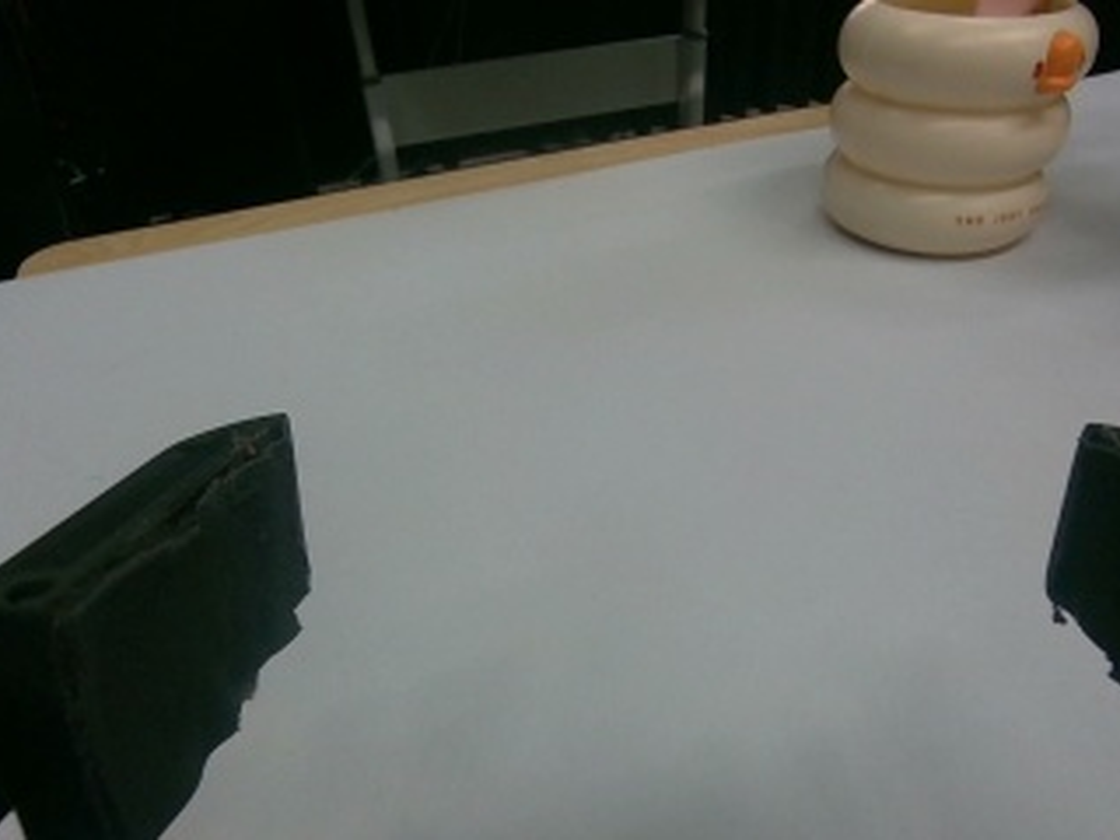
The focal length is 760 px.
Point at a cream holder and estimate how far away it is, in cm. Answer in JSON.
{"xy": [953, 134], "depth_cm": 31.1}
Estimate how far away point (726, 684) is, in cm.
18.0
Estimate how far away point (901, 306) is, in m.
0.316
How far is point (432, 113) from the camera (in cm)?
167.4
